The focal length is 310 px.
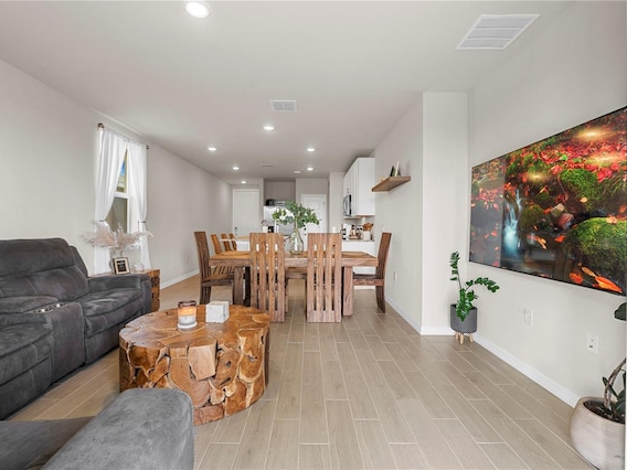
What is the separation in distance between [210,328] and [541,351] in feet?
7.79

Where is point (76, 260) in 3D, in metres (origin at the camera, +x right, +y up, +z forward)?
(-2.43, -0.27, 3.06)

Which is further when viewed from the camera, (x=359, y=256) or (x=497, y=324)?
(x=359, y=256)

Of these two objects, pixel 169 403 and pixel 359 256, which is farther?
pixel 359 256

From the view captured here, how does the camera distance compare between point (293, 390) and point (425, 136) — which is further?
point (425, 136)

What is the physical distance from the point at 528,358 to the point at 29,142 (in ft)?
15.7

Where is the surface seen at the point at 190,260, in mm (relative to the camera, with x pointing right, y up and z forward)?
(-2792, -585, 6829)

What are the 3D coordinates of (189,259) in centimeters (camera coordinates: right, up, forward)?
(-278, -55, 674)

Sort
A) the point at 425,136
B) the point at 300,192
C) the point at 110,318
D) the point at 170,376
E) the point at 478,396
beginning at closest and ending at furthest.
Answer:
1. the point at 170,376
2. the point at 478,396
3. the point at 110,318
4. the point at 425,136
5. the point at 300,192

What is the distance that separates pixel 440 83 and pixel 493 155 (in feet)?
2.92

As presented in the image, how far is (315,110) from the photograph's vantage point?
3724 mm

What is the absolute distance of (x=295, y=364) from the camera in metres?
2.56

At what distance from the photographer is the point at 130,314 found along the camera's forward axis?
293 centimetres

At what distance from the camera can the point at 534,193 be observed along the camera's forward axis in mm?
2260

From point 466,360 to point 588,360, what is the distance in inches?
36.9

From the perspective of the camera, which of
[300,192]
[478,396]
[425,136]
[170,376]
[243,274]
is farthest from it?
[300,192]

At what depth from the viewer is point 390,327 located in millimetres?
3560

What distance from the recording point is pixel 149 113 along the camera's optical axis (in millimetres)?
3773

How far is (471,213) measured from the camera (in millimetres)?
3109

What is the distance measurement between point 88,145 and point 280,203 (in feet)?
20.3

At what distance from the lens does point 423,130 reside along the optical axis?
3308mm

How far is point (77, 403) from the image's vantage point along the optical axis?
6.32ft

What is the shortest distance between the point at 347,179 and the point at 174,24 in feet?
16.3
